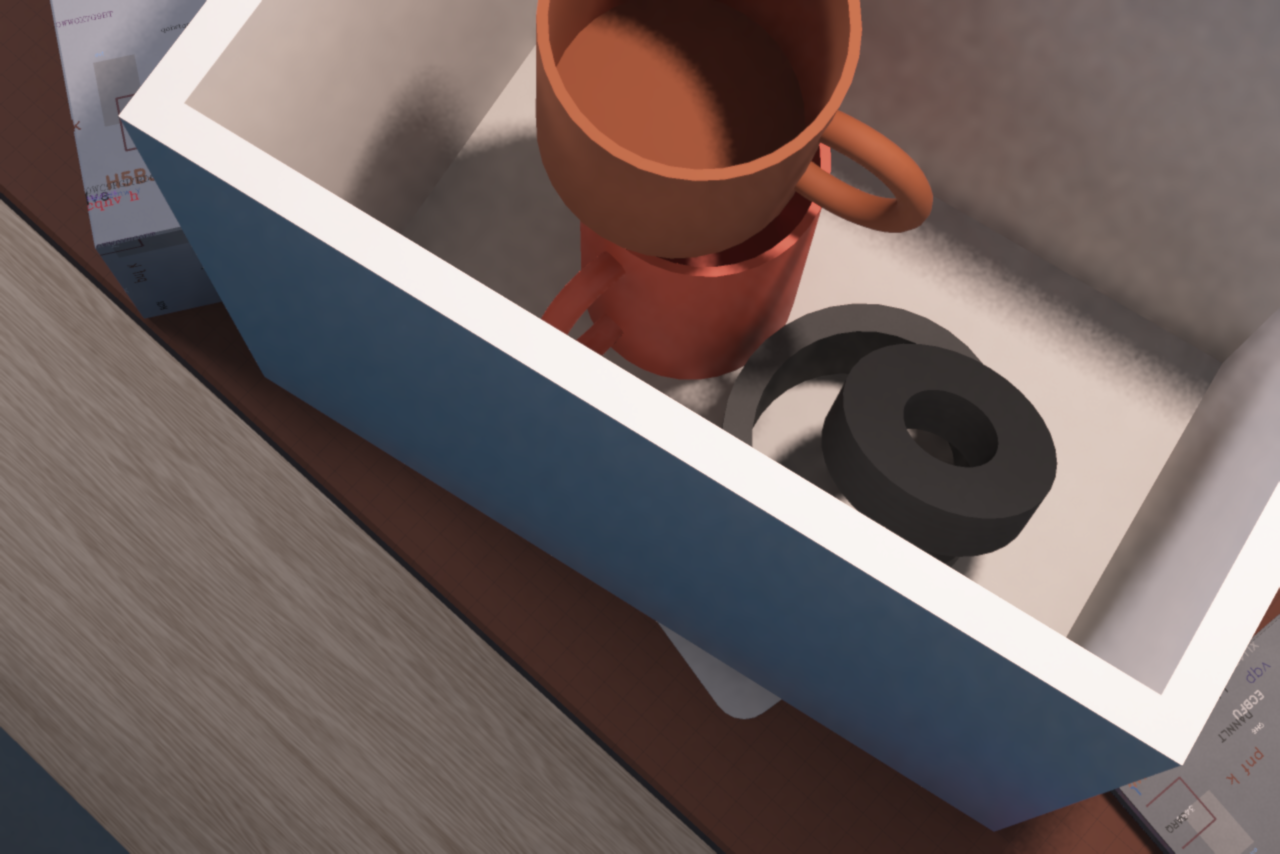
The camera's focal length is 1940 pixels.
Operator: Depth reading at the surface at (592, 761) in m? No need to be exact. Leave out the unit.
Robot: 1.47
Operator: Work out whether the mug near (707, 117) or the surface at (1198, 693) is the more distant one.
Robot: mug near (707, 117)
Operator: In this image, which is closer: the surface at (298, 485) or the surface at (1138, 836)?
Robot: surface at (1138, 836)
Operator: Between the surface at (1138, 836) and the mug near (707, 117), how far is it in m? No need to be exact. Leave out the unit.
Robot: 0.28
